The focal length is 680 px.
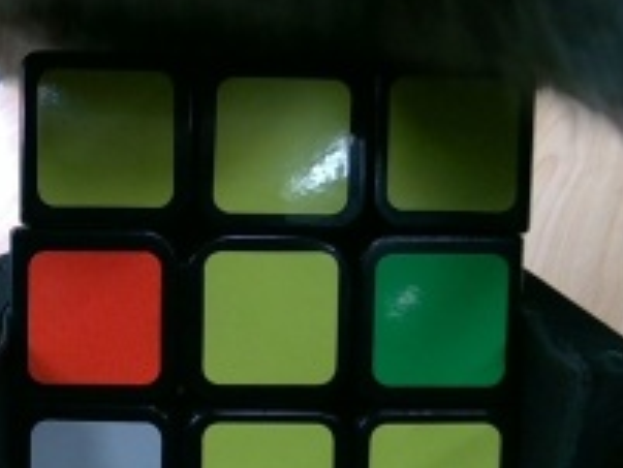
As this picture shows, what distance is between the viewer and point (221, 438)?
0.078 metres

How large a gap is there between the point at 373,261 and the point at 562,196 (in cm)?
27.6

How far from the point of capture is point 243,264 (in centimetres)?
7.9

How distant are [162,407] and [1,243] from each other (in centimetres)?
32.5

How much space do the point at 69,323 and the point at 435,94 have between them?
0.051 meters

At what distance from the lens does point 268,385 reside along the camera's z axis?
80mm

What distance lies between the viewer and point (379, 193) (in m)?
0.083

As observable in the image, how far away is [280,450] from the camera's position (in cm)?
7.9

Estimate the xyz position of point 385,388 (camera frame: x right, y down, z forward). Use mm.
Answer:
(9, 18, 82)

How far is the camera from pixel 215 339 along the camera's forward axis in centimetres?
7.9

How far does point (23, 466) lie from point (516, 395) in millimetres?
60

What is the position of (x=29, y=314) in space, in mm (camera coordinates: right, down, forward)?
(-33, 9, 75)

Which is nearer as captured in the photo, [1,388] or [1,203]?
[1,388]

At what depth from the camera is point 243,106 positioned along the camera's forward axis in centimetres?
8.0

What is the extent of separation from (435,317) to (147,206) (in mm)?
36

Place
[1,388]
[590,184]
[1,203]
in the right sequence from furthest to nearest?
[1,203], [590,184], [1,388]

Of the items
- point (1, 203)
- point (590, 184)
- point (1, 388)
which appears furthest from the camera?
point (1, 203)

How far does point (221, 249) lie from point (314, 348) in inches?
0.63

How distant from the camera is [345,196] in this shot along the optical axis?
0.082 metres

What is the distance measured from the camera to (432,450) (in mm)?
82

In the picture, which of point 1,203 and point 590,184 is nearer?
point 590,184

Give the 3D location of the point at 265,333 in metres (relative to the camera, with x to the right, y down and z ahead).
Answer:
(-0.006, 0.012, 0.079)
